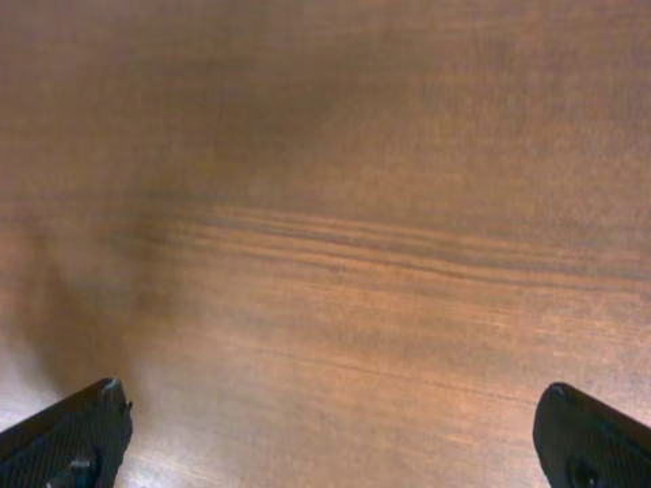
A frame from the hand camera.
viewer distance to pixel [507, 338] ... 11 in
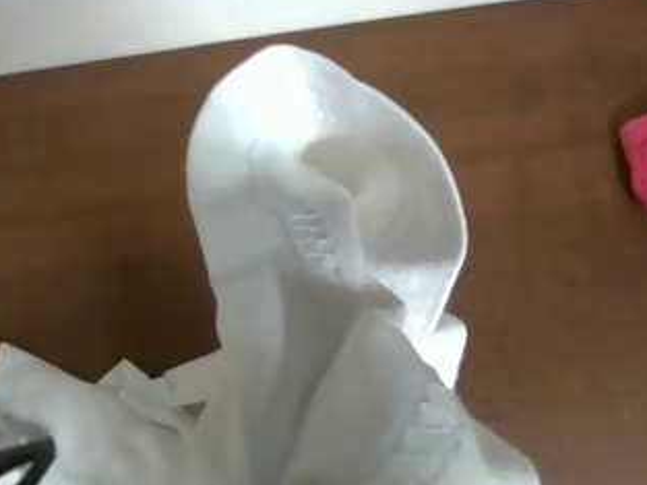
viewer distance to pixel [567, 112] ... 18 in
